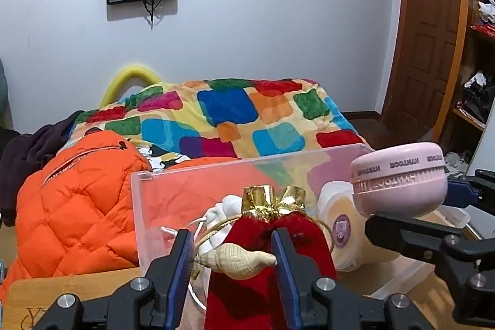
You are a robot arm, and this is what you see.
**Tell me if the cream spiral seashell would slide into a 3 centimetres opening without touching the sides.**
Yes.

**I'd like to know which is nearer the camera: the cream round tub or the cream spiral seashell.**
The cream spiral seashell.

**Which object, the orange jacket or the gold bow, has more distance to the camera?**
The orange jacket.

